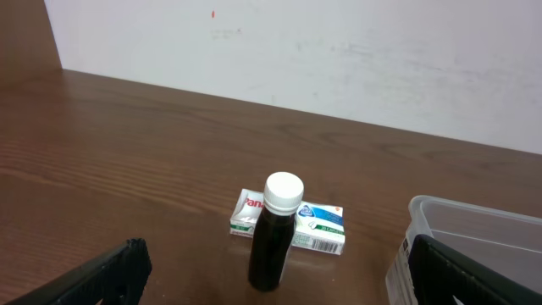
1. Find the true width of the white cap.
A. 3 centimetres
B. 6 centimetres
A
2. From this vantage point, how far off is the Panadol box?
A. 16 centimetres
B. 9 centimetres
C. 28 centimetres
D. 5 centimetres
C
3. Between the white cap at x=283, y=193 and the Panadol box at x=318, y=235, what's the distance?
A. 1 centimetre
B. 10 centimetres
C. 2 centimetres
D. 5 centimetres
B
